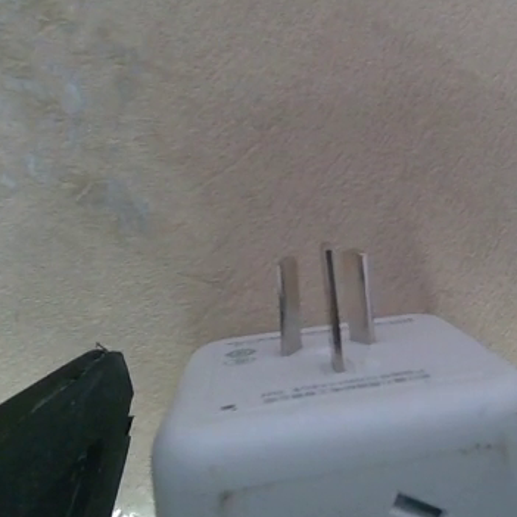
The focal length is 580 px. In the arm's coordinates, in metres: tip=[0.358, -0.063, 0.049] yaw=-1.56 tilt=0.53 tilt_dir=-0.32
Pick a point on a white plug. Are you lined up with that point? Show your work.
White plug: pixel (398, 427)
Spot straight below the gripper: (351, 382)
Error right in the picture ≈ 0.003 m
Error up in the picture ≈ -0.001 m
Picture right, in the arm's axes = (cos(yaw), sin(yaw)) = (cos(-1.56), sin(-1.56)) = (0.011, -1.000)
Picture up, in the arm's axes = (-sin(yaw), cos(yaw)) = (1.000, 0.011)
Move = error right × picture right + error up × picture up = 0.003 × (0.011, -1.000) + (-0.001) × (1.000, 0.011) = (-0.001, -0.003) m
New position = tip + move = (0.358, -0.063) + (-0.001, -0.003) = (0.357, -0.066) m
Distance to move = √((-0.001)² + (-0.003)²) = 0.003 m
Lined up (within 0.02 m)? 0.003 < 0.02, so yes
